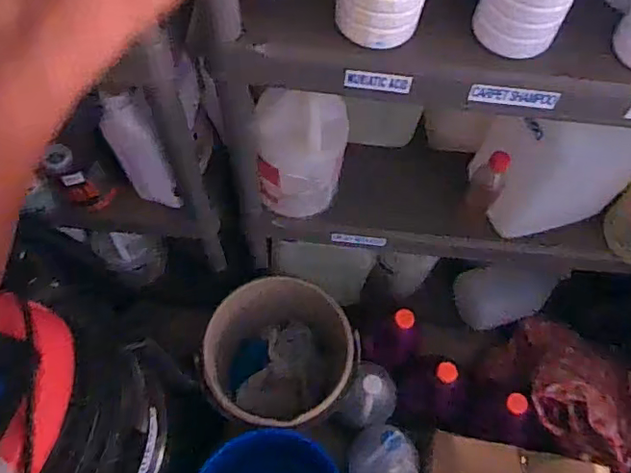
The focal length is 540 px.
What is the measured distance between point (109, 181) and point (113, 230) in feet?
0.816

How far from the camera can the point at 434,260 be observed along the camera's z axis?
4.319 ft

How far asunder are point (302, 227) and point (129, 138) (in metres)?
0.517

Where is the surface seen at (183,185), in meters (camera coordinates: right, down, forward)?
(-0.223, -0.087, 0.905)

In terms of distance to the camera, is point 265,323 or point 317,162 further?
point 265,323

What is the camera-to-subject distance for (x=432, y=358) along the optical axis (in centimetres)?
121.3

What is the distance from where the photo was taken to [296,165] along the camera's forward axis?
852 millimetres

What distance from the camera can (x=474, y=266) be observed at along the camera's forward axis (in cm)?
130.9

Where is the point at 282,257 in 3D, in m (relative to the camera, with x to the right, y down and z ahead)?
(-0.077, 0.048, 1.246)

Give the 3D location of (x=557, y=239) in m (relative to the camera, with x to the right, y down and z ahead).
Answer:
(0.566, 0.008, 1.255)

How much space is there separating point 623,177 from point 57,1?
0.894 m

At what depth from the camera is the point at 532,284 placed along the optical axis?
4.236ft

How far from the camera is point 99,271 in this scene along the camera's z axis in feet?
3.943

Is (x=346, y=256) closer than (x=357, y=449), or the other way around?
(x=357, y=449)

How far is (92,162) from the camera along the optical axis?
2.963 ft

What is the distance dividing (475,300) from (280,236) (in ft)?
1.673

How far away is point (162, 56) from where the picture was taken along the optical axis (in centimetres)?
64.1

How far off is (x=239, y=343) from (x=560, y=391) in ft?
2.390

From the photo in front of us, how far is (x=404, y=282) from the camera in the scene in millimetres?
1322

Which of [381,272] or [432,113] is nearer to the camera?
[432,113]

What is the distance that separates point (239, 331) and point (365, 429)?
38.3 cm

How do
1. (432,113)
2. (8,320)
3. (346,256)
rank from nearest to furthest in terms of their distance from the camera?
(8,320), (432,113), (346,256)

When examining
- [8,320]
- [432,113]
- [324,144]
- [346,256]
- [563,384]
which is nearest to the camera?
[8,320]
